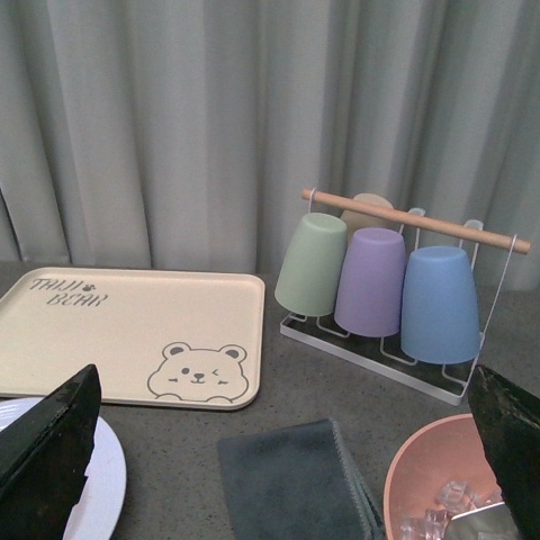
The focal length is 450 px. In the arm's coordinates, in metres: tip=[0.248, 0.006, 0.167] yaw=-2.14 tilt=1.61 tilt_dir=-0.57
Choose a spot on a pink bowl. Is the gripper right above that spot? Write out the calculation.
Pink bowl: at (430, 474)
Where the gripper would land: below the picture
Offset right in the picture ~ 0.136 m
Offset up in the picture ~ 0.159 m
Picture right, in the arm's axes = (cos(yaw), sin(yaw)) = (cos(-2.14), sin(-2.14)) = (-0.539, -0.842)
Picture up, in the arm's axes = (-sin(yaw), cos(yaw)) = (0.842, -0.539)
Move = offset right * picture right + offset up * picture up = 0.136 * (-0.539, -0.842) + 0.159 * (0.842, -0.539) = (0.061, -0.200) m
New position = tip + move = (0.248, 0.006) + (0.061, -0.200) = (0.309, -0.194) m
Distance to move = sqrt(0.061**2 + (-0.200)**2) = 0.209 m
Lined up (within 0.02 m)? 0.209 >= 0.02, so no
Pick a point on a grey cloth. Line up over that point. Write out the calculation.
Grey cloth: at (289, 478)
Where the gripper would land: below the picture
Offset right in the picture ~ 0.030 m
Offset up in the picture ~ 0.191 m
Picture right, in the arm's axes = (cos(yaw), sin(yaw)) = (cos(-2.14), sin(-2.14)) = (-0.539, -0.842)
Picture up, in the arm's axes = (-sin(yaw), cos(yaw)) = (0.842, -0.539)
Move = offset right * picture right + offset up * picture up = 0.030 * (-0.539, -0.842) + 0.191 * (0.842, -0.539) = (0.145, -0.128) m
New position = tip + move = (0.248, 0.006) + (0.145, -0.128) = (0.393, -0.122) m
Distance to move = sqrt(0.145**2 + (-0.128)**2) = 0.193 m
Already lined up (within 0.02 m)? 0.193 >= 0.02, so no
